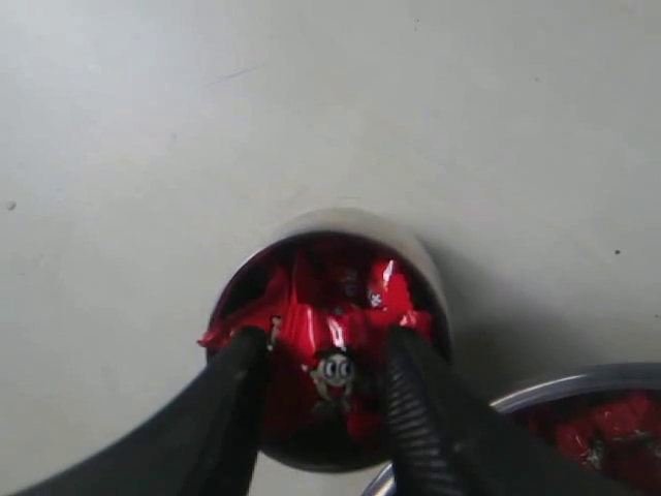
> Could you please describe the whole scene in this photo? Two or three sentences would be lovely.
A round cup holding shiny red wrapped items, one showing a cartoon face, stands on a pale, lightly speckled surface. Two dark gripper fingers reach in from the bottom of the view, over the cup. At the lower right, part of another round, metal-rimmed container with similar red items can be seen.
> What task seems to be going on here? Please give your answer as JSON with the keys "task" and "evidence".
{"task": "handling small red wrapped items, possibly moving them between two containers", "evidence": "dark gripper fingers are over a cup of red packets, and a second container with similar items is nearby"}
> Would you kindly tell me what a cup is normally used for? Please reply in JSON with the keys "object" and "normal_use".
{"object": "cup", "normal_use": "holding drinks, or storing small items"}
> Checking: how far is the point at (67, 93) from my camera right now?
~0.221 metres
> Could you estimate how far the point at (271, 60) is from the camera?
~0.211 metres
> Pick the farther one: the red candies @ (331, 373) or the point at (102, 200).
the point at (102, 200)
> Say the depth of the point at (97, 116).
~0.221 metres
